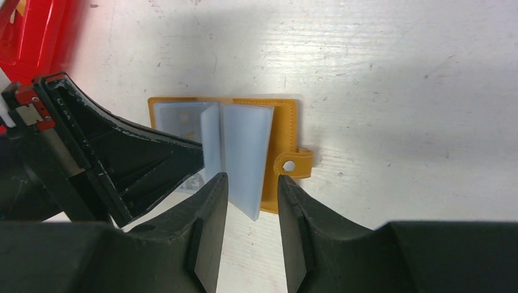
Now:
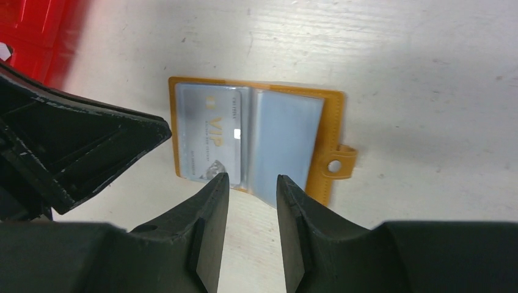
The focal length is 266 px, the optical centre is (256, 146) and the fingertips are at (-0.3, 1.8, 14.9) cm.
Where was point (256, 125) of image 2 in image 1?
[224, 136]
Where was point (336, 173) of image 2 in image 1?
[292, 173]
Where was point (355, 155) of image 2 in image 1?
[311, 155]
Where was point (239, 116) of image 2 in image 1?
[209, 129]
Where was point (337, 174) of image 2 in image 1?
[295, 174]
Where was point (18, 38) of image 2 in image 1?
[16, 73]
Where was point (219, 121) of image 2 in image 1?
[193, 134]
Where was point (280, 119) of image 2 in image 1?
[243, 129]
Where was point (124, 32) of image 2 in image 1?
[108, 62]
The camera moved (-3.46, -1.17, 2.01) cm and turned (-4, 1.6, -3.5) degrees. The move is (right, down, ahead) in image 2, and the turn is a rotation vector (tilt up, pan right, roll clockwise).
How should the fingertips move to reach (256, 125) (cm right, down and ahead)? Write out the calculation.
In image 1: (224, 136)
Lens distortion: small
Without the rotation = (224, 136) rotated by (4, -1.6, 3.5) degrees = (217, 115)
Disparity in x = 217 - 256 = -39 px
Pixels from centre = 217 - 256 = -39 px
Depth = (focal length × move right - pixels from centre × move ahead) / disparity = (266 × (-3.46) - (-39) × 2.01) / (-39) = (-920.36 - (-78.39)) / (-39) = -841.97 / (-39) = 21.6 cm
Right of the camera = (x - centre x) × depth / focal length = (256 - 256) × 21.6 / 266 = 0.0 cm
Down from the camera = (y - centre y) × depth / focal length = (125 - 146) × 21.6 / 266 = -1.7 cm
From the fingertips = (right, down, depth) - fingertips = (0.0, -1.7, 21.6) - (-0.3, 1.8, 14.9) = (0.3, -3.5, 6.7) cm
Between the fingers? no
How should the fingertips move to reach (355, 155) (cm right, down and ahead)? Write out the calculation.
In image 1: (311, 155)
Lens distortion: small
Without the rotation = (311, 155) rotated by (4, -1.6, 3.5) degrees = (303, 140)
Disparity in x = 303 - 355 = -52 px
Pixels from centre = 303 - 256 = 47 px
Depth = (focal length × move right - pixels from centre × move ahead) / disparity = (266 × (-3.46) - 47 × 2.01) / (-52) = (-920.36 - 94.47) / (-52) = -1014.83 / (-52) = 19.5 cm
Right of the camera = (x - centre x) × depth / focal length = (355 - 256) × 19.5 / 266 = 7.3 cm
Down from the camera = (y - centre y) × depth / focal length = (155 - 146) × 19.5 / 266 = 0.7 cm
From the fingertips = (right, down, depth) - fingertips = (7.3, 0.7, 19.5) - (-0.3, 1.8, 14.9) = (7.6, -1.1, 4.6) cm
Between the fingers? no
